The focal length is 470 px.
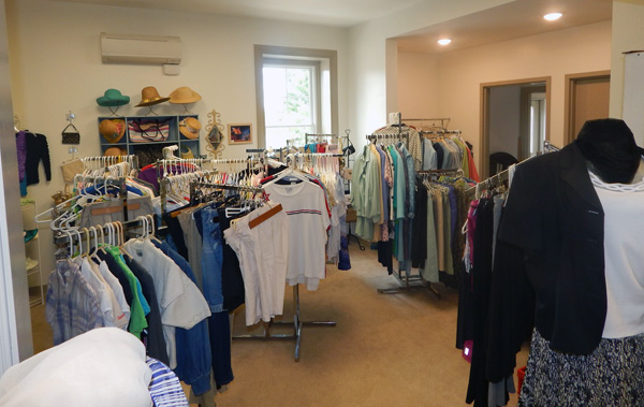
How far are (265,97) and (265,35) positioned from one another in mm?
784

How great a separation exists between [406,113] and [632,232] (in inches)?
224

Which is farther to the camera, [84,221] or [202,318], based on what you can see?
[84,221]

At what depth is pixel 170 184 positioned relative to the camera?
9.90ft

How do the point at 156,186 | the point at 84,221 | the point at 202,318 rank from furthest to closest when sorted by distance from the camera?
the point at 156,186, the point at 84,221, the point at 202,318

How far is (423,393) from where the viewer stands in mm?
2852

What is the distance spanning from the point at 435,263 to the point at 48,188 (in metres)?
3.90

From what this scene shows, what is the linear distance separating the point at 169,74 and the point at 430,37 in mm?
3132

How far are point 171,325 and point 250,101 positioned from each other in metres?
4.33

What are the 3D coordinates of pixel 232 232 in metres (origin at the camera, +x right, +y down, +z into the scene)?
(-0.44, 0.14, 2.31)

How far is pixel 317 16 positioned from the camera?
5.72 m

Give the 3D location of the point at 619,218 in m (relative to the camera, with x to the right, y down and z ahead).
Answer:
(0.99, 0.05, 1.57)

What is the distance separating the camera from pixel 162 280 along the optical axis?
6.28 ft

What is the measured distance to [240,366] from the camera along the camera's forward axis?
3.23 m

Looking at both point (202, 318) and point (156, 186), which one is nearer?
point (202, 318)

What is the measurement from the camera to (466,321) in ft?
7.85

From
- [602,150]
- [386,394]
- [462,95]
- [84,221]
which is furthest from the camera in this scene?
[462,95]

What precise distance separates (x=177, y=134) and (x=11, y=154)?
4198 millimetres

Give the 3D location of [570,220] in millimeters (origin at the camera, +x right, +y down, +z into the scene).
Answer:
(841, 58, 1595)

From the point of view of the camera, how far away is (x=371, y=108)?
6035 millimetres

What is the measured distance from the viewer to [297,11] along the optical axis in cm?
544

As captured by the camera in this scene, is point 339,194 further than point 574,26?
No

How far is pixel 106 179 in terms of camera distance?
278cm
